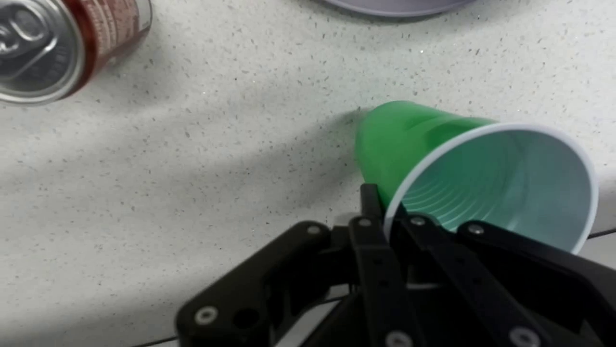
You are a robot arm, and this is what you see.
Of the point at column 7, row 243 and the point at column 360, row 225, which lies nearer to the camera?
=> point at column 360, row 225
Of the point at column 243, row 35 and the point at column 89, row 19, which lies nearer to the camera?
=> point at column 89, row 19
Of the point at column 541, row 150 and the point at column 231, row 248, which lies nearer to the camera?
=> point at column 541, row 150
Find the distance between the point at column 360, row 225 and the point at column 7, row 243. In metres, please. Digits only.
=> 0.326
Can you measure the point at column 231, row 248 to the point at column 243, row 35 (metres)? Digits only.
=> 0.191
